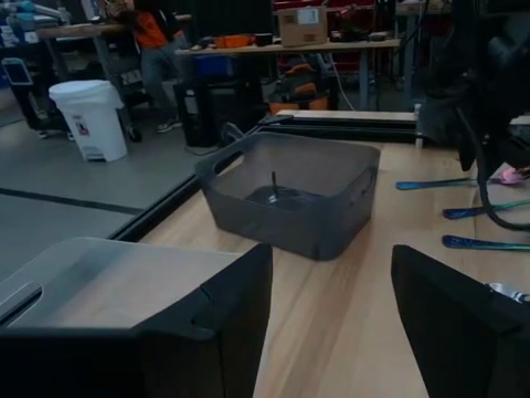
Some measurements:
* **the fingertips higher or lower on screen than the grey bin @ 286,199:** lower
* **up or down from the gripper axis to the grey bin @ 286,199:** down
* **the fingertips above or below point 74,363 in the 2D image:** above
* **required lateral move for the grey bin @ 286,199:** left
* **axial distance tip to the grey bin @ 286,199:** 373 mm
